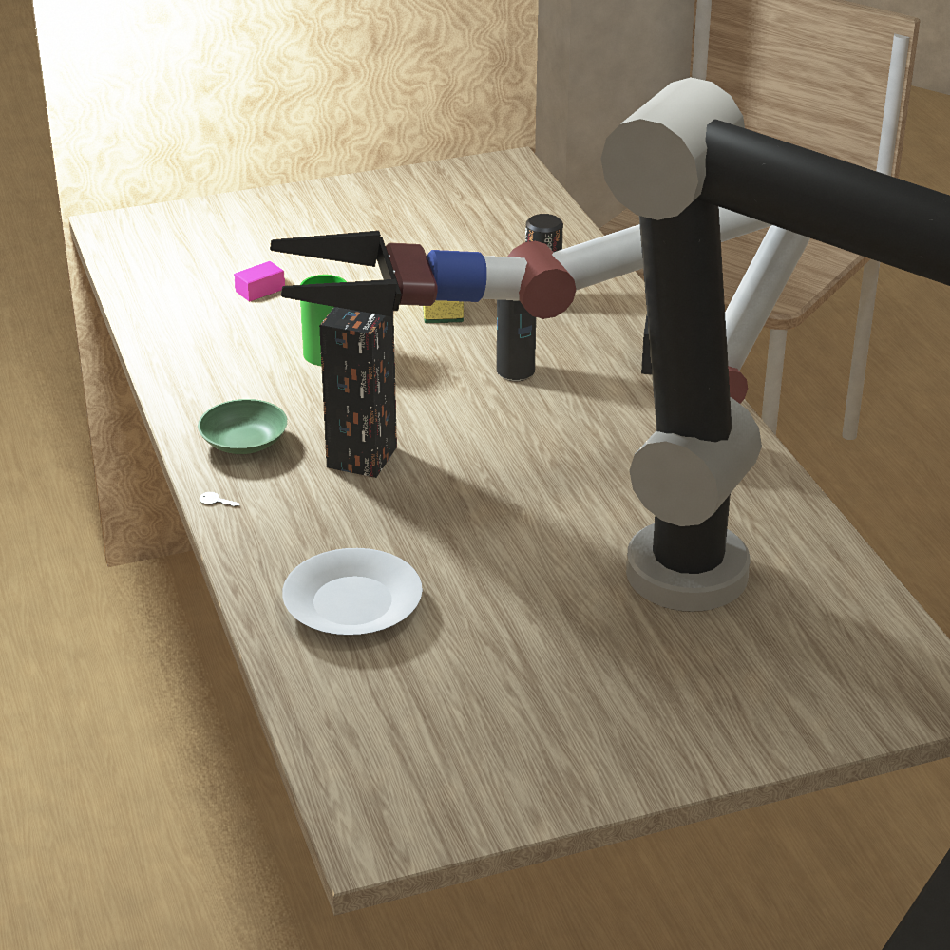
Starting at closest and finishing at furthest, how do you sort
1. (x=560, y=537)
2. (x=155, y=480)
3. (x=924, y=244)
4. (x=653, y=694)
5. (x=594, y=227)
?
1. (x=924, y=244)
2. (x=653, y=694)
3. (x=560, y=537)
4. (x=594, y=227)
5. (x=155, y=480)

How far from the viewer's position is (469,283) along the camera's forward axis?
87.75 inches

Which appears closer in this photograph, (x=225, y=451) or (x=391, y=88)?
(x=225, y=451)

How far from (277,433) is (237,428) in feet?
0.20

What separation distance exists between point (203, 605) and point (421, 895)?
0.77 m

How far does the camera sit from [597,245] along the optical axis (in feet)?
7.48

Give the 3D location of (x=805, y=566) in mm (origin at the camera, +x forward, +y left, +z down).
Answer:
(2358, -394, 109)

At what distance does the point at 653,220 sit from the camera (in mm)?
2064

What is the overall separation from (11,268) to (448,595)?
7.756 feet

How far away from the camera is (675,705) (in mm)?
2154

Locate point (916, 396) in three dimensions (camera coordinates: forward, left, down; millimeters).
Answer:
(3946, -881, -157)

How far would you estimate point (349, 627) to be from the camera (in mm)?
2249

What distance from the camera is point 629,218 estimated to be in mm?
3581

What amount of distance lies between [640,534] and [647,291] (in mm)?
352

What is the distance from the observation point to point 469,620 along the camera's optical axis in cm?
227.3

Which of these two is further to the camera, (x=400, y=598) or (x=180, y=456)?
(x=180, y=456)

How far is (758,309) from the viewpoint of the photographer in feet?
7.93

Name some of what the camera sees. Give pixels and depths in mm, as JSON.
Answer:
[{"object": "block", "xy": [259, 280], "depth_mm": 2866}, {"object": "box", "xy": [358, 390], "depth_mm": 2440}]
